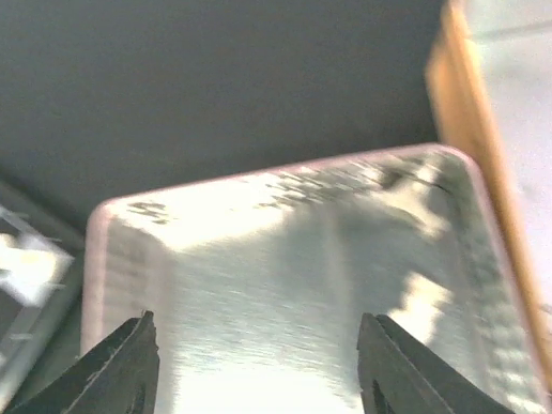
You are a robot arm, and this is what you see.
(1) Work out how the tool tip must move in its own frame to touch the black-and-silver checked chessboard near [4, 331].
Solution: Left 5.5 in, down 3.9 in, forward 4.0 in.
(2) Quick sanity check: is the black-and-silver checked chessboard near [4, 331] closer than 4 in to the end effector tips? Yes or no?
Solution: No.
